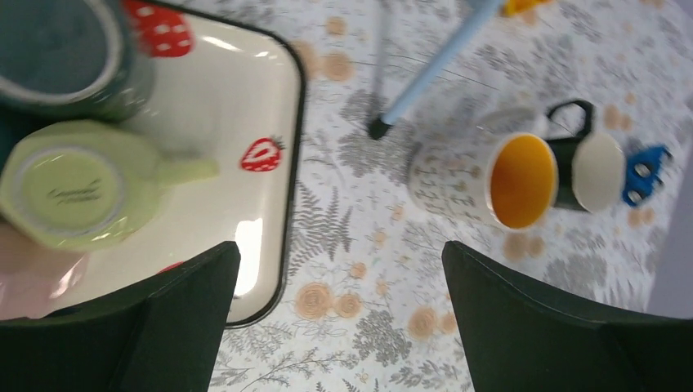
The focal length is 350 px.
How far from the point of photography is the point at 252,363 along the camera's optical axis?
1.125ft

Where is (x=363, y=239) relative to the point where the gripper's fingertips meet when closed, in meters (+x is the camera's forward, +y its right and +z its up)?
(0.230, 0.018, -0.024)

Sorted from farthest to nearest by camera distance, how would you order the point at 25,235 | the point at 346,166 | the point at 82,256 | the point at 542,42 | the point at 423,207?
the point at 542,42 > the point at 423,207 > the point at 346,166 > the point at 82,256 > the point at 25,235

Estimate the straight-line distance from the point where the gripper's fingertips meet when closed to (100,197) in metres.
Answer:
0.13

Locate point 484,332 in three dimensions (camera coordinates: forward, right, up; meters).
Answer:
(0.107, 0.042, -0.041)

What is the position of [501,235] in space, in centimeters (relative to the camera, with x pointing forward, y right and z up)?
(46.4, 20.3, -4.7)

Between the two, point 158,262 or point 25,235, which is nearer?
point 25,235

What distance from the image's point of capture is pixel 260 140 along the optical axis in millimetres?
321

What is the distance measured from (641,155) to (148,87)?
0.65 meters

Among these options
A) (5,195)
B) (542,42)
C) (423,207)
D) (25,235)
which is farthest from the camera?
(542,42)

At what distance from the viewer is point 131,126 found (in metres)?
0.28

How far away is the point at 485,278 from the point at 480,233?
14.43 inches

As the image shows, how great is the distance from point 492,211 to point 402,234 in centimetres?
12.6

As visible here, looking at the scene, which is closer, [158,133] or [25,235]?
[25,235]

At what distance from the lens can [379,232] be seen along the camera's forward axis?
387 millimetres

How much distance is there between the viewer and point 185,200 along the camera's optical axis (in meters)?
0.30

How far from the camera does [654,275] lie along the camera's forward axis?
63.0 centimetres

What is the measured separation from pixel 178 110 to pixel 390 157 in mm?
211

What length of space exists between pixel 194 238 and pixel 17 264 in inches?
5.18

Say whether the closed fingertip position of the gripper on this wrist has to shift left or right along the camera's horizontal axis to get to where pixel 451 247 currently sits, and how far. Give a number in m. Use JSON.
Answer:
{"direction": "right", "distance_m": 0.044}

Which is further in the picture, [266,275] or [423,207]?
[423,207]

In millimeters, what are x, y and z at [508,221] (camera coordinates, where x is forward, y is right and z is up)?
(321, 147, -20)

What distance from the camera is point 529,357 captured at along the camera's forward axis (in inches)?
3.22

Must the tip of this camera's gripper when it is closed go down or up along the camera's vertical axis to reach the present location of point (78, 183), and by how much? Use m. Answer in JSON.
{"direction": "up", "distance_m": 0.027}

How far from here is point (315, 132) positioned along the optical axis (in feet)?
1.14

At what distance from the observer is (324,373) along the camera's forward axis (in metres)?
0.38

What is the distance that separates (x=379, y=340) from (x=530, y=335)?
345 mm
